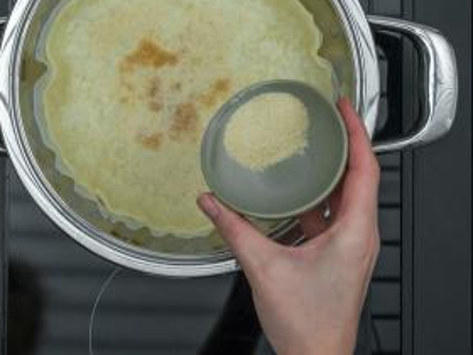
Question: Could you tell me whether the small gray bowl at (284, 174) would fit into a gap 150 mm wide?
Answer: Yes

